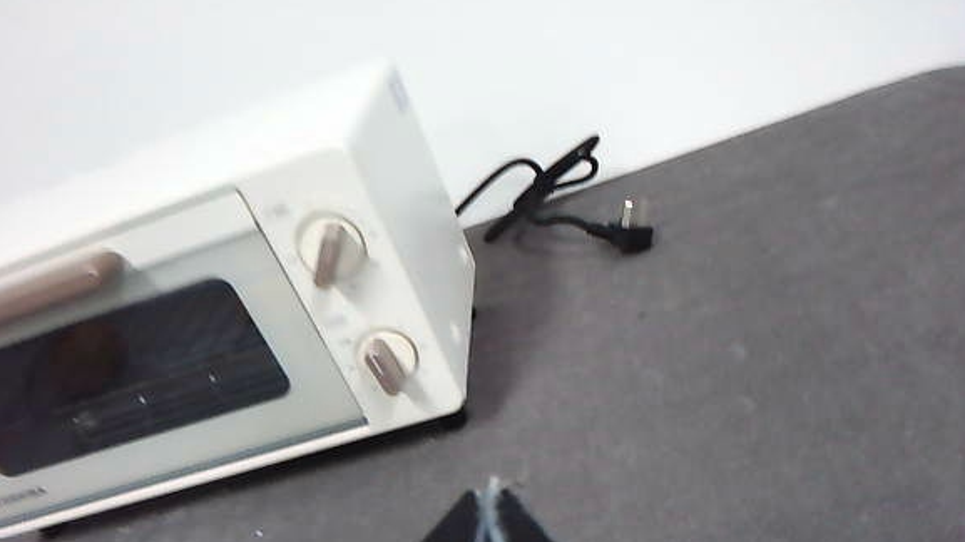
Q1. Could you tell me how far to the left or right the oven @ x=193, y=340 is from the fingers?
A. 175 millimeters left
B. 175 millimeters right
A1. A

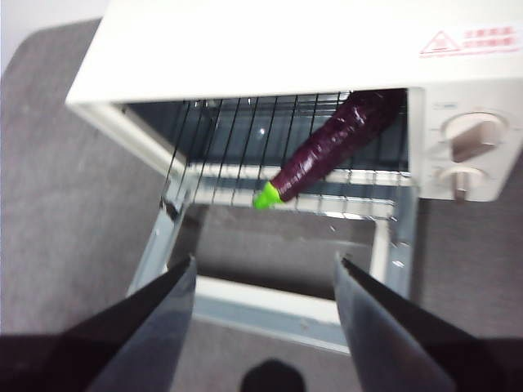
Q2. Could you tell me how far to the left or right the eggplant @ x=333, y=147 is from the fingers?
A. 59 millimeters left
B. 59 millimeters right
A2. B

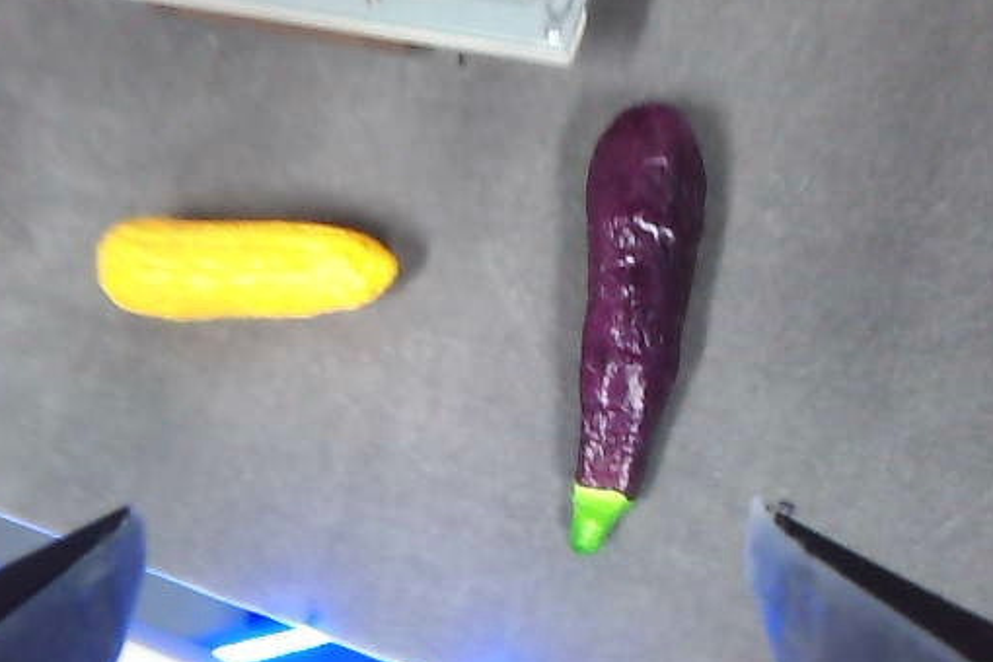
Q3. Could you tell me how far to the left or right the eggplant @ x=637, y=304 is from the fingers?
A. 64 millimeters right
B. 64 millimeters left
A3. A

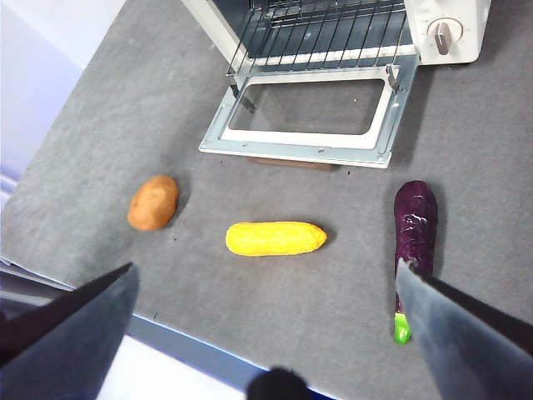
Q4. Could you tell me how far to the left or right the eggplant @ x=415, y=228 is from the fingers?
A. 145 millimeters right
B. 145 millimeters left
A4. A

